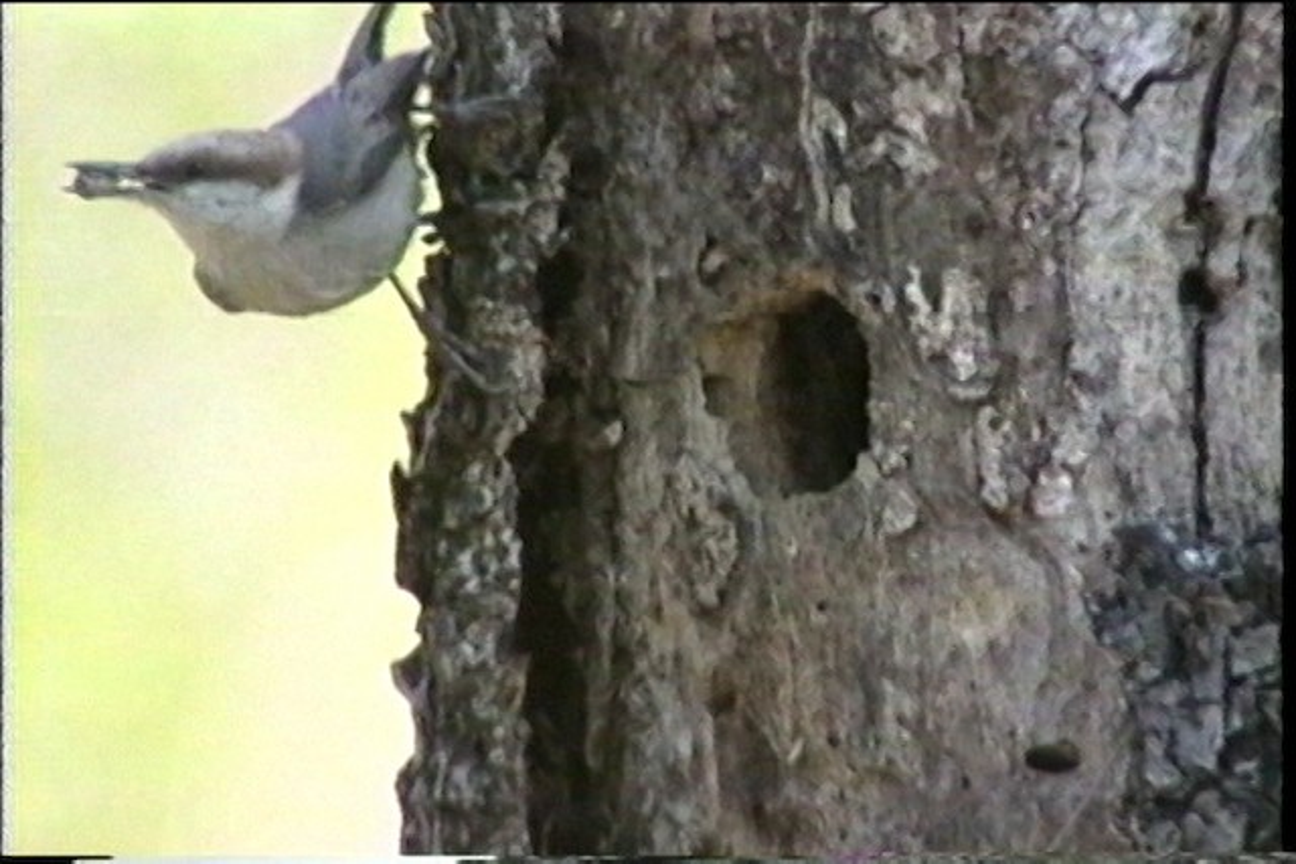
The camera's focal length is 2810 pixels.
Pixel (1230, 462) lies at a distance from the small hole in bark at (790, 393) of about 8cm.
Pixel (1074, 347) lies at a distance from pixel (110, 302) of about 17cm.
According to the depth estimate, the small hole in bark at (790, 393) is 49cm from the camera.
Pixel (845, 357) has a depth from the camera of 49cm.
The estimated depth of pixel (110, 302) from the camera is 51cm.
